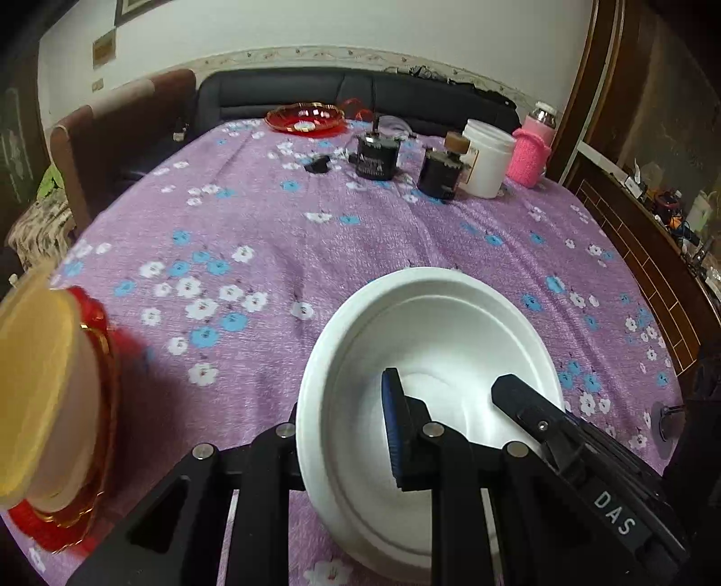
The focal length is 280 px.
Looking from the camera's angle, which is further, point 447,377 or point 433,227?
point 433,227

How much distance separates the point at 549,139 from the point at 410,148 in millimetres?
283

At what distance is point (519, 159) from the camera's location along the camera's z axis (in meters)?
0.426

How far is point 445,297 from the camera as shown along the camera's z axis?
0.129 metres

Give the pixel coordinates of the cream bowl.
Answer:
(32,388)

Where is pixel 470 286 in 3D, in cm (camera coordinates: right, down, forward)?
(5.3, -0.9, 12.7)

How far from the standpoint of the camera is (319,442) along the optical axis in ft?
0.238

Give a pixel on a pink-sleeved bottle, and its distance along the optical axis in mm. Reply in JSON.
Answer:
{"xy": [532, 153], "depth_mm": 400}

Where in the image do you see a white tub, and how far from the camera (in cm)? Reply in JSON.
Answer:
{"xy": [487, 158], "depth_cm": 32.7}

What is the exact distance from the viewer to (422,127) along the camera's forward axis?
1163mm

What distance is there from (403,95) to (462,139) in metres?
1.134

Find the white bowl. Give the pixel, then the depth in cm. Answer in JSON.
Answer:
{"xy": [433, 361], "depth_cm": 14.7}

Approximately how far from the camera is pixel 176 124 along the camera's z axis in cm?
105.2

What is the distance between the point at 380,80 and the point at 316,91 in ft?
1.058

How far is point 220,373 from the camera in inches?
6.49

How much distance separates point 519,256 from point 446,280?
0.756 feet

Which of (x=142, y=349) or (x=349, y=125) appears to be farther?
(x=349, y=125)

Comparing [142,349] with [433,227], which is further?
[433,227]

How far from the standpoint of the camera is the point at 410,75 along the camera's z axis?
3.606ft

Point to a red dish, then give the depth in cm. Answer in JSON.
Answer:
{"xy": [307, 118], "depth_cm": 51.0}

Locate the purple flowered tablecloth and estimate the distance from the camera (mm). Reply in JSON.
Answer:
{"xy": [280, 235], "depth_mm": 258}

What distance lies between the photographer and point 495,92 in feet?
3.588

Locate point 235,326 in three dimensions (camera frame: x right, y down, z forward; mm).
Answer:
(-92, 17, 190)
